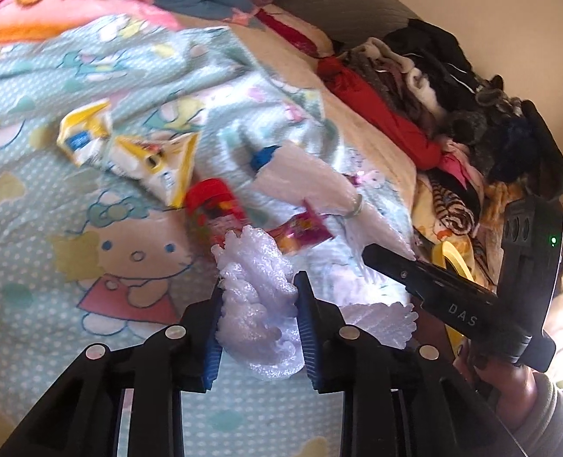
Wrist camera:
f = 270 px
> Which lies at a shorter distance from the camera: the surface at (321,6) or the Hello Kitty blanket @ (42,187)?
the Hello Kitty blanket @ (42,187)
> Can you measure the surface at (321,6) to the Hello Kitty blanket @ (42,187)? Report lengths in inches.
64.7 inches
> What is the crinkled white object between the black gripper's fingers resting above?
It is above a light blue blanket with a cartoon print.
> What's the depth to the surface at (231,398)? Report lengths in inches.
5.1 inches
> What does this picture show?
A black gripper closes around a crinkled white object over a cartoon-print blanket scattered with wrappers, with a pile of clothes behind and a hand at the right.
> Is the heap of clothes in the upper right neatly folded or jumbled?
jumbled
